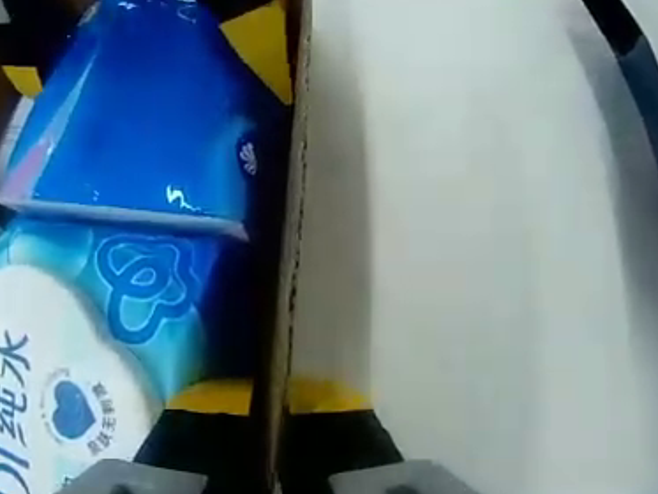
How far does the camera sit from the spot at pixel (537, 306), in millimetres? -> It's 152 mm away.
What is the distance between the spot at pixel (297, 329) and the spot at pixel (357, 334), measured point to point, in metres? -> About 0.024 m.
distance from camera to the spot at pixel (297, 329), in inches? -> 5.6 in, roughly.
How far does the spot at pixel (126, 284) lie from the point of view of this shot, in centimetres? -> 9.1 cm from the camera.
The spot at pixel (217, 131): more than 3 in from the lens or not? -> yes
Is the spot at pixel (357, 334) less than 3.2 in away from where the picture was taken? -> no
